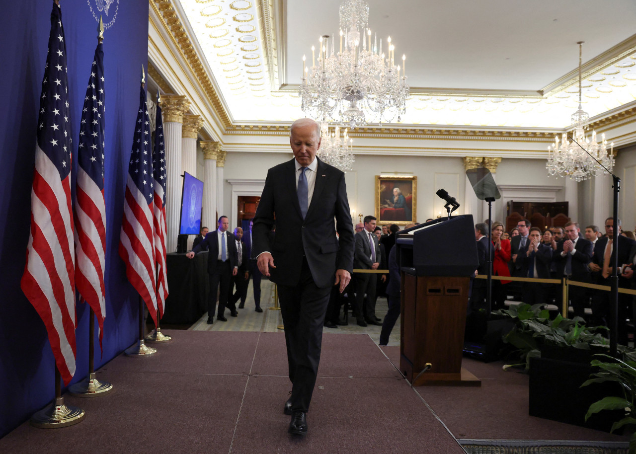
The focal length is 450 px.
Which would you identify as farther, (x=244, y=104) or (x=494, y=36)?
(x=244, y=104)

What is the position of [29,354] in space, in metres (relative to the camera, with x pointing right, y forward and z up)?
(-1.52, 2.38, -0.67)

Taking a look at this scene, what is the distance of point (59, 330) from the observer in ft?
7.63

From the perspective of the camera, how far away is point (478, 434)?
7.59ft

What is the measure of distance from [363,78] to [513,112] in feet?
31.7

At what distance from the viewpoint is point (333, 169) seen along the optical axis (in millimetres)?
2555

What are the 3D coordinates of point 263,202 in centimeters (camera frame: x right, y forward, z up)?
(-31, 255, 14)

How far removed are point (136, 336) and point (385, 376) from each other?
2234mm

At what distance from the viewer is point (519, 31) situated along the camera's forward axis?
9.30m

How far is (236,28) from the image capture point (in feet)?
29.5

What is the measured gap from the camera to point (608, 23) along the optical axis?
28.9 ft

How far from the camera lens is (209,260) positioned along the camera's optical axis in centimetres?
721

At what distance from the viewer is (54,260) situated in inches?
90.1

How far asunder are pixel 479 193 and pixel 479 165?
1145 centimetres

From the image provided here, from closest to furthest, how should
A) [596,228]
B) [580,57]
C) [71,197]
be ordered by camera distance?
[71,197] < [596,228] < [580,57]

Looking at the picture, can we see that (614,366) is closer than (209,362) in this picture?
Yes

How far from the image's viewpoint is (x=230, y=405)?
102 inches

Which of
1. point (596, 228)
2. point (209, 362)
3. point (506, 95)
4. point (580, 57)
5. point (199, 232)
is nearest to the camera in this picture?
point (209, 362)

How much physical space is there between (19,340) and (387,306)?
7746mm

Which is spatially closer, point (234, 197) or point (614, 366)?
point (614, 366)

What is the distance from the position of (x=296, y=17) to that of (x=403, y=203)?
7761 mm

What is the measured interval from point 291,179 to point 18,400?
1799mm

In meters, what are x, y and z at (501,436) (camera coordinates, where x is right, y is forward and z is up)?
(0.93, 2.29, -1.06)
